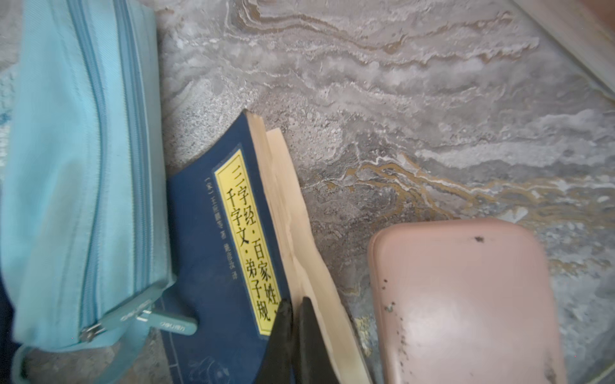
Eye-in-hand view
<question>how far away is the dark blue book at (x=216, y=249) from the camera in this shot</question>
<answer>It's 13.7 cm away.</answer>
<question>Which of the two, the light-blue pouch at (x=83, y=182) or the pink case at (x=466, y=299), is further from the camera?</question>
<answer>The light-blue pouch, I'd say.</answer>
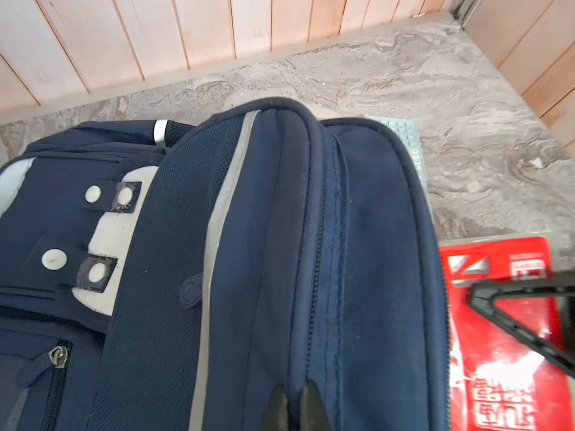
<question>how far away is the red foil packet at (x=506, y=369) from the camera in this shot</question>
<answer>It's 21.7 cm away.</answer>
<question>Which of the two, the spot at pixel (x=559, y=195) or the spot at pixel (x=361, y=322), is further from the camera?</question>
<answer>The spot at pixel (x=559, y=195), I'd say.</answer>
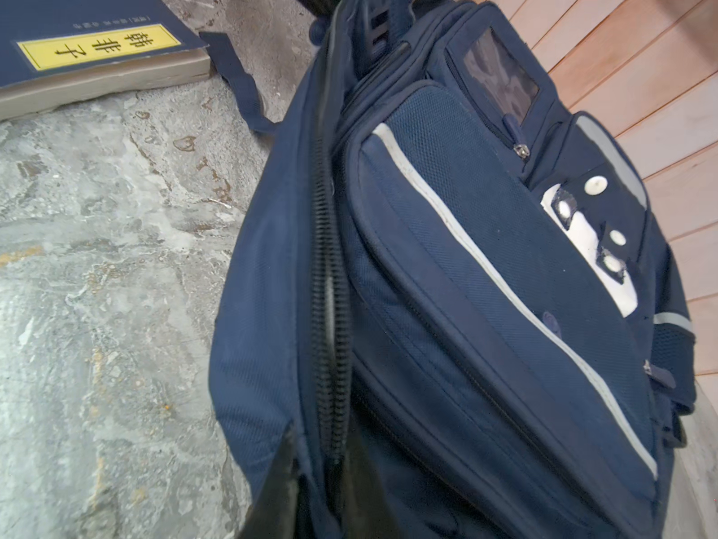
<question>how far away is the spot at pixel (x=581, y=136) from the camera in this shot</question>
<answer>It's 30.5 cm away.</answer>
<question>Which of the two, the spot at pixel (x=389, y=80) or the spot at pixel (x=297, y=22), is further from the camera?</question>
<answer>The spot at pixel (x=297, y=22), I'd say.</answer>
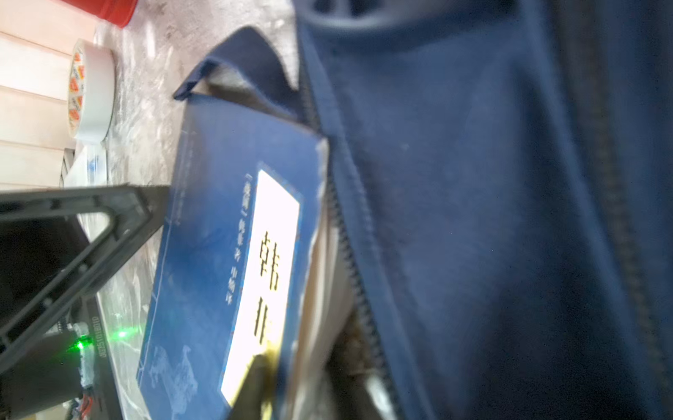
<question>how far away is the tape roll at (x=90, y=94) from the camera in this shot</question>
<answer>It's 22.6 cm away.</answer>
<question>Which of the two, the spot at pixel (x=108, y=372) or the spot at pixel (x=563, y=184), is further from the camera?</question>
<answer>The spot at pixel (x=108, y=372), I'd say.</answer>
